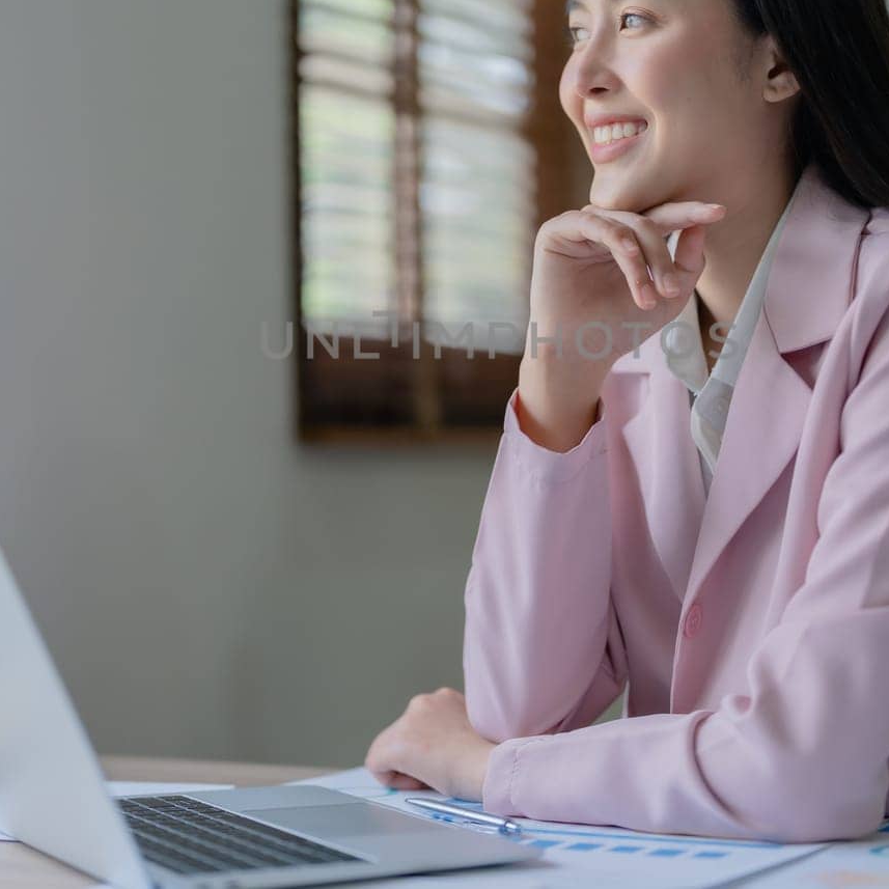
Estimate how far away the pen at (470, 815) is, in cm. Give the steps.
Edge pixels: (405, 800), (521, 828)
Real size across the line of sight ~ 7.5 cm
Size in the image = sqrt((521 - 405)**2 + (828 - 800)**2) = 119 px
Focal length ~ 1680 px
Depth = focal length * real size / size in the image = 1680 * 7.5 / 119 = 105.9 cm
